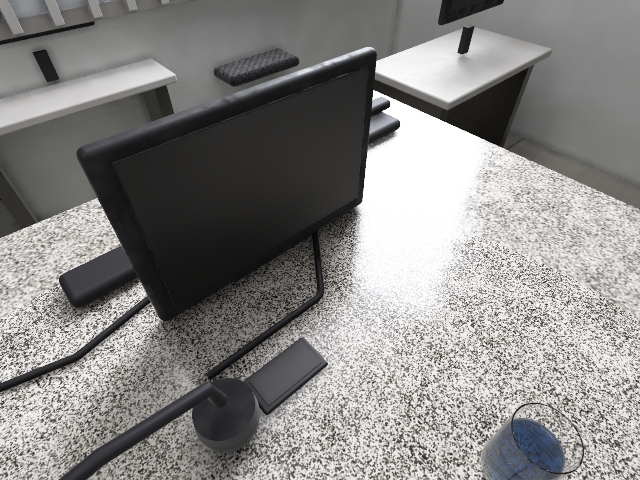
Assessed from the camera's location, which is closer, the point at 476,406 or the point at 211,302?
the point at 476,406

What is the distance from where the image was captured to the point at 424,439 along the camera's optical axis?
0.58 meters

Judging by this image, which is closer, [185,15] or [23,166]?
[23,166]

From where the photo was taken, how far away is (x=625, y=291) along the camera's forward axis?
2.554ft

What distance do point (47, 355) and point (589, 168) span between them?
277.2 centimetres

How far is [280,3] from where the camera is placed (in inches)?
88.22

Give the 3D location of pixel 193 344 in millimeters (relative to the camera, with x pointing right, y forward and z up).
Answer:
(-223, 696, -185)

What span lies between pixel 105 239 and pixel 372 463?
71.5 cm

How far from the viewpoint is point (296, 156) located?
70.1 centimetres

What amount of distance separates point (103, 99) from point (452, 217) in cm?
152.3

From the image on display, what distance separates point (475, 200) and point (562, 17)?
1.86 metres

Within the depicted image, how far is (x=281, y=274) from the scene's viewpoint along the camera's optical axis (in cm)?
80.9

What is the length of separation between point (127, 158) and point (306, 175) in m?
0.33

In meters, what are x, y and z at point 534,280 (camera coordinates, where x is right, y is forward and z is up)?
(0.434, 0.798, -0.082)

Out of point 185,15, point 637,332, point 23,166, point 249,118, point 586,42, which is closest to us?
point 249,118

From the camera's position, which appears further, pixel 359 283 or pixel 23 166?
pixel 23 166

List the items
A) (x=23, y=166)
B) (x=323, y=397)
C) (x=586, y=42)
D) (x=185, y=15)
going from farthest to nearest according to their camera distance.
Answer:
1. (x=586, y=42)
2. (x=185, y=15)
3. (x=23, y=166)
4. (x=323, y=397)

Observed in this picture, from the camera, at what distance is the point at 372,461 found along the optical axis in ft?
1.85

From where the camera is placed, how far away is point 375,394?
2.077ft

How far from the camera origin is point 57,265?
82.7cm

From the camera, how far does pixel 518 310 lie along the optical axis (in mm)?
747

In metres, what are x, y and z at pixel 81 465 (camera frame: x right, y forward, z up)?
(-0.257, 0.424, -0.243)

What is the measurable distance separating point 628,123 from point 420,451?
94.11 inches
